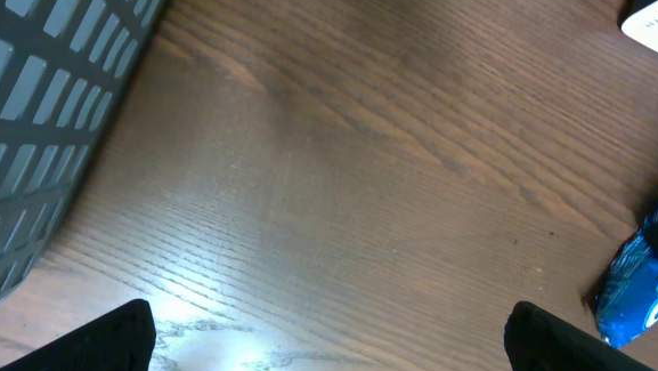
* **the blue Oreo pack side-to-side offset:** right by 11.2 inches
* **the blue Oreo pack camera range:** 13.0 inches
